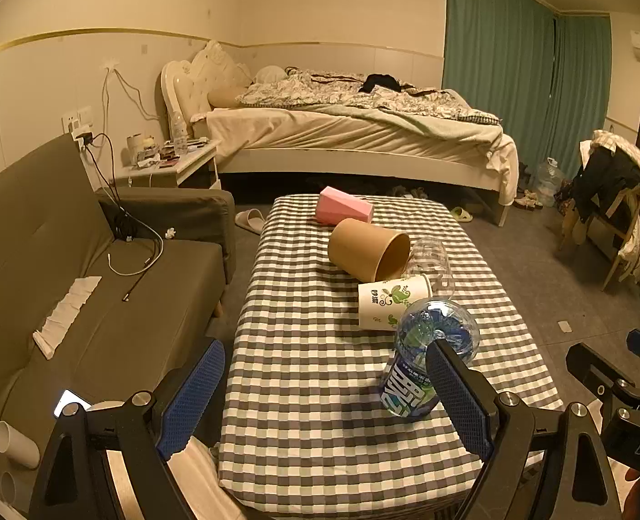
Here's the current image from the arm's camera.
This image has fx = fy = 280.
Can you tell me which is farther away, the grey sofa located at (x=175, y=287) or the checkered table located at (x=335, y=445)?
The grey sofa is the more distant one.
Give me the range from the camera to the cluttered nightstand located at (x=171, y=163). Round it.
Depth: 39 inches.
How far does the spot at (x=200, y=490) lie from the point of view of this shot? Round it.
The camera is 6 inches from the spot at (x=200, y=490).
